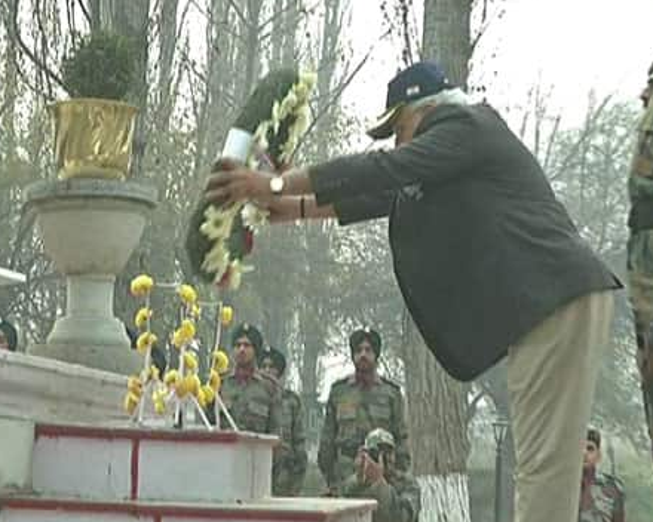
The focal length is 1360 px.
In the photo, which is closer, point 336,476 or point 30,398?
point 30,398

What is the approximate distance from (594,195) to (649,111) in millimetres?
29047

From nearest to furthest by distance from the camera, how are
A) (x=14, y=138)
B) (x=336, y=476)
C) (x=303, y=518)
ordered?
(x=303, y=518) → (x=336, y=476) → (x=14, y=138)

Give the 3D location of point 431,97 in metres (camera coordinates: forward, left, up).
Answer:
(3.61, -0.28, 0.43)

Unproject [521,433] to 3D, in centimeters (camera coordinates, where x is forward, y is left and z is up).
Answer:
(339, -48, -43)

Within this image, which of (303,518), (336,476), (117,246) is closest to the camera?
(303,518)

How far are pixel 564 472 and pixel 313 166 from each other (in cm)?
100

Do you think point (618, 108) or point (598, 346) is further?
point (618, 108)

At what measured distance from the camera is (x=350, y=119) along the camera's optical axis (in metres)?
30.2

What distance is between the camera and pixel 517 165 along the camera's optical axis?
3.53 metres

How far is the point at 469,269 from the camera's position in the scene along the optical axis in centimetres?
349

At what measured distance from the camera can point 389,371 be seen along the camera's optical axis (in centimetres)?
3198

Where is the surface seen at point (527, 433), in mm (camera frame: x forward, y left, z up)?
(3388, -498, -428)

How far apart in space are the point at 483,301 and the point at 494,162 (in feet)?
1.19

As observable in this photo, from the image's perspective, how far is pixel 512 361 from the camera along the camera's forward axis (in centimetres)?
346

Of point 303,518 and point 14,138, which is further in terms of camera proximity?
point 14,138

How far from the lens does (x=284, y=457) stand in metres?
9.34

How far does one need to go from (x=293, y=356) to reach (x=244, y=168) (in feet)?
99.5

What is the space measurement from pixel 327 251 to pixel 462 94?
27746 mm

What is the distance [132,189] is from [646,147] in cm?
313

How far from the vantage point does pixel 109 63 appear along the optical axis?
6.54m

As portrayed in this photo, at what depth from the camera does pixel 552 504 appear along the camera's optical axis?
331 cm

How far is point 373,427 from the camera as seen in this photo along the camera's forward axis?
29.3ft
